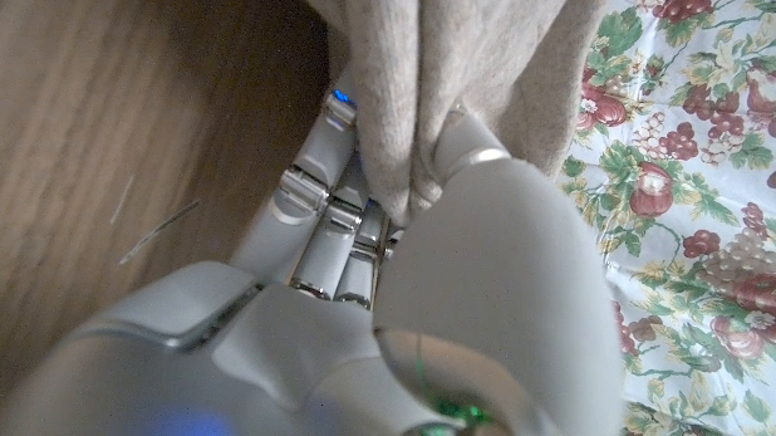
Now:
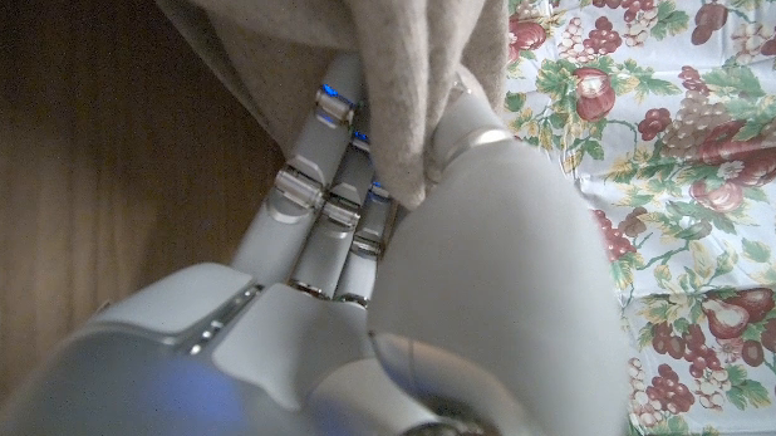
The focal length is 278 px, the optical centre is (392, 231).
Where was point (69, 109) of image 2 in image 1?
[231, 35]
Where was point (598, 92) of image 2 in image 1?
[657, 192]
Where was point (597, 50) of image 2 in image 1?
[670, 152]
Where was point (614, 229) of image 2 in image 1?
[624, 326]
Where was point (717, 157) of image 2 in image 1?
[751, 302]
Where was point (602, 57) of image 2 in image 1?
[672, 160]
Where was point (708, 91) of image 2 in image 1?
[767, 236]
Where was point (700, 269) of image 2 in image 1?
[694, 400]
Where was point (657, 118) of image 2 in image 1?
[705, 240]
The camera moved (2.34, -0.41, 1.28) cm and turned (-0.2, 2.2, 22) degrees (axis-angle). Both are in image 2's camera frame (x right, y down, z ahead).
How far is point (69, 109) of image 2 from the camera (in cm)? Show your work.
Match in image 1: (231, 35)
Lens distortion: small, but non-square pixels can throw off triangulation
Depth ≈ 10.8 cm
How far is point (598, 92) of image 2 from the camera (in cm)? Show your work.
Match in image 1: (657, 192)
Lens distortion: small, but non-square pixels can throw off triangulation
Depth ≈ 46.3 cm
